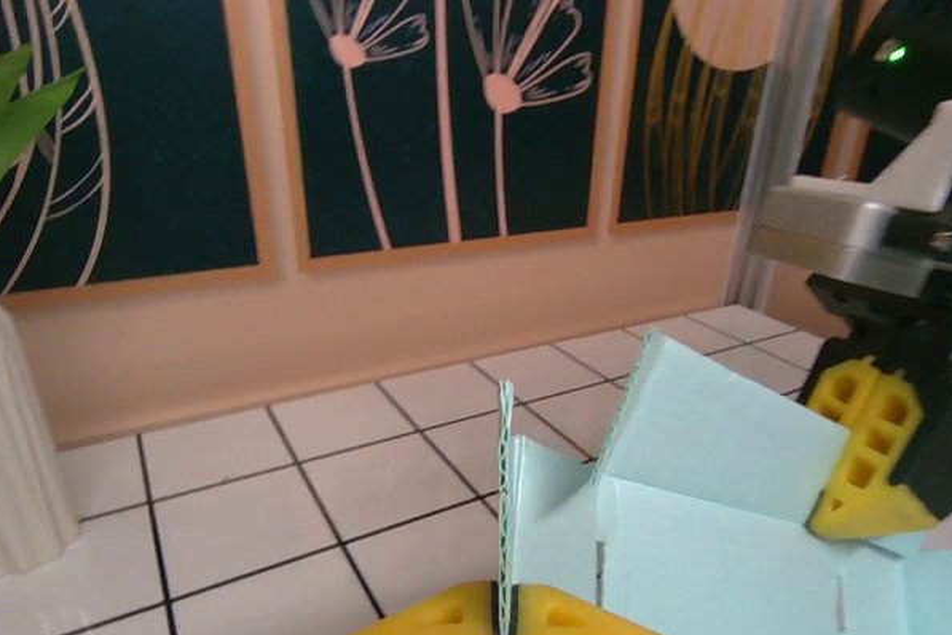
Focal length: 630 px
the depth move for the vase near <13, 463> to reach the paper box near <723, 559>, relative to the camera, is closer
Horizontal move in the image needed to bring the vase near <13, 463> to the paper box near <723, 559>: right.
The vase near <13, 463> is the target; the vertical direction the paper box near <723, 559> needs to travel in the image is up.
